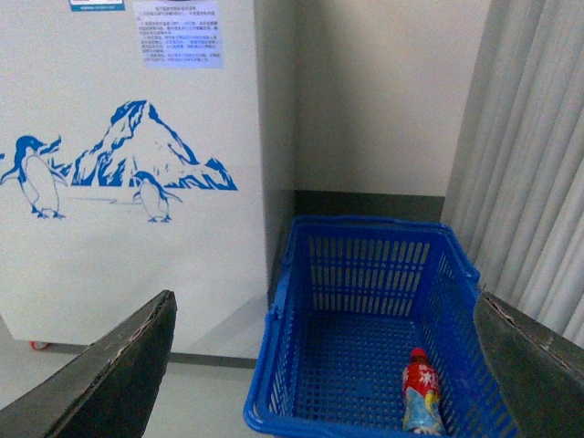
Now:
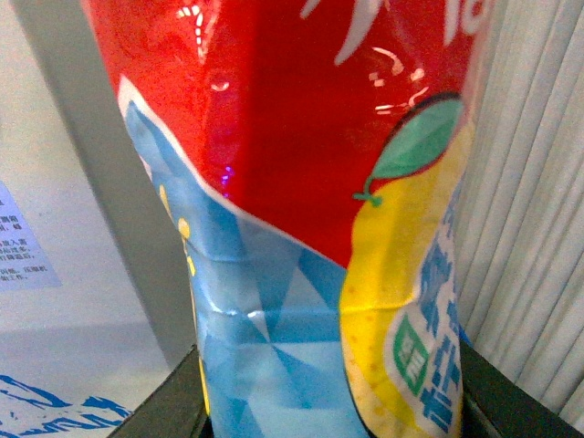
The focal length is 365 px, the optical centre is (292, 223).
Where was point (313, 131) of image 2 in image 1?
out of view
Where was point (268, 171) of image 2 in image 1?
out of view
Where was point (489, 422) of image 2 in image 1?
on the gripper
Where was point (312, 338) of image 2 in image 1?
out of view
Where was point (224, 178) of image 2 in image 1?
out of view
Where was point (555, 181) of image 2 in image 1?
out of view
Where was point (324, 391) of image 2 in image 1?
out of view
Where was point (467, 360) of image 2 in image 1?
on the gripper
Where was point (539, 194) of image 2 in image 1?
out of view
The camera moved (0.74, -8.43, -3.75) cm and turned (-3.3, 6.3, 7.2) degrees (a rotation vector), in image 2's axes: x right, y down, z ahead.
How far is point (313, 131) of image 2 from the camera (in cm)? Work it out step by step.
In image 1: out of view, so can't triangulate
Estimated depth ≈ 5.3 cm
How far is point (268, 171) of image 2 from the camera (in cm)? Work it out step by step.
In image 1: out of view, so can't triangulate
Estimated depth ≈ 5.4 cm
